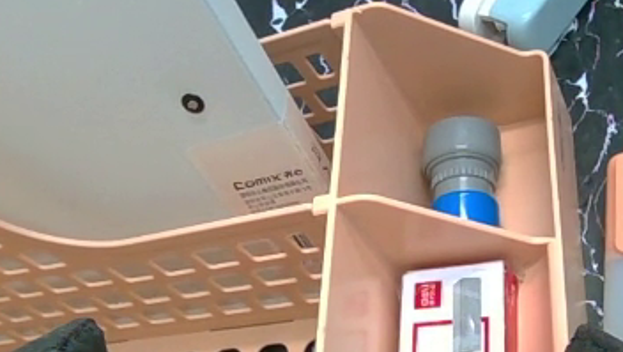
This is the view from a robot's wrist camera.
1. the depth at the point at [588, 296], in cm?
27.7cm
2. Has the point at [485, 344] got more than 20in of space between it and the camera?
no
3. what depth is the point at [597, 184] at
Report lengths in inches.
11.8in
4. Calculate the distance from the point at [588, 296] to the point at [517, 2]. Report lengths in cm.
13.1cm
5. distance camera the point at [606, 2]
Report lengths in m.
0.345m
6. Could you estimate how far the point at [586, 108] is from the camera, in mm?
320mm
